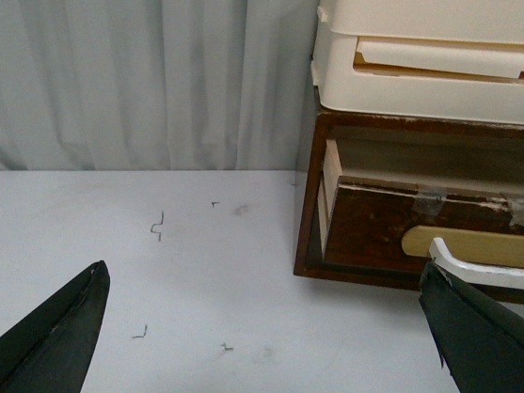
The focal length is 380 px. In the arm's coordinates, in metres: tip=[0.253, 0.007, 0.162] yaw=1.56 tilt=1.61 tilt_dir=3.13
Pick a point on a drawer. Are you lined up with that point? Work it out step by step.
Drawer: pixel (373, 228)
Spot straight below the gripper: below the picture
Error right in the picture ≈ 0.113 m
Error up in the picture ≈ 0.162 m
Picture right, in the arm's axes = (cos(yaw), sin(yaw)) = (cos(1.56), sin(1.56)) = (0.011, 1.000)
Picture up, in the arm's axes = (-sin(yaw), cos(yaw)) = (-1.000, 0.011)
Move = error right × picture right + error up × picture up = 0.113 × (0.011, 1.000) + 0.162 × (-1.000, 0.011) = (-0.161, 0.115) m
Goal = tip + move = (0.253, 0.007) + (-0.161, 0.115) = (0.092, 0.122) m
Distance to move = √((-0.161)² + 0.115²) = 0.198 m
Lined up (within 0.02 m)? 0.198 ≥ 0.02, so no
